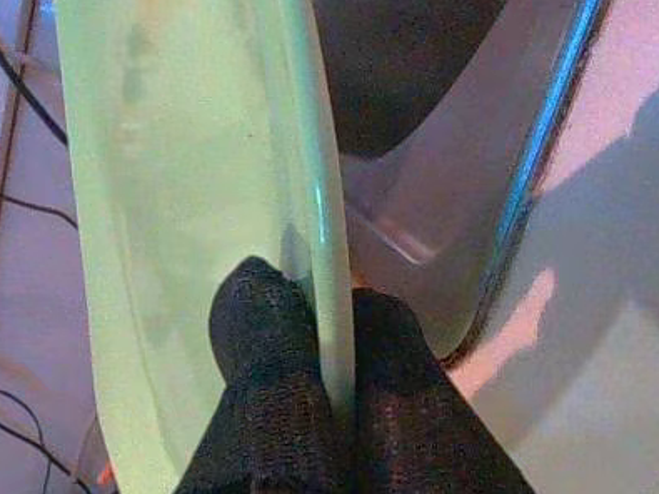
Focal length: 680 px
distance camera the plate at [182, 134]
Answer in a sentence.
The camera sees the plate at [182, 134] at a depth of 17.1 cm.
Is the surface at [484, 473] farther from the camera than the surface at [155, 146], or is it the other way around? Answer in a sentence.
Of the pair the surface at [484, 473] and the surface at [155, 146], the one farther out is the surface at [155, 146].
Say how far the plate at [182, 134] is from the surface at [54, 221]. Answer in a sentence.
The 3D distance between the plate at [182, 134] and the surface at [54, 221] comes to 46.5 cm.
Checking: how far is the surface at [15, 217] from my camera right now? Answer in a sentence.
From where the picture was taken, the surface at [15, 217] is about 58.1 cm away.
